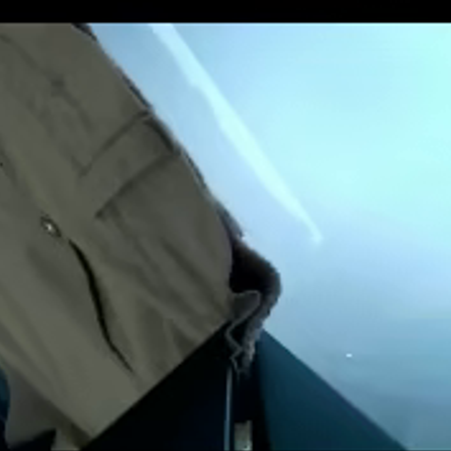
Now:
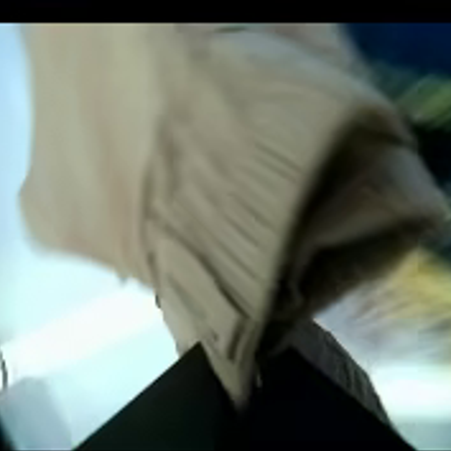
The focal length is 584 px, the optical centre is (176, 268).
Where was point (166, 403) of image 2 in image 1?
on the gripper
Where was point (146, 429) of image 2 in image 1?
on the gripper
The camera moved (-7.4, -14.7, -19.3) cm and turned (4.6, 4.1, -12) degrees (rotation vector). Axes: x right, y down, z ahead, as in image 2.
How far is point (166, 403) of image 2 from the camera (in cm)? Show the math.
Match in image 1: it moves with the camera, so can't triangulate
Estimated depth ≈ 11.4 cm
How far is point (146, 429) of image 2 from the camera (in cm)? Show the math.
Match in image 1: it moves with the camera, so can't triangulate
Estimated depth ≈ 10.5 cm
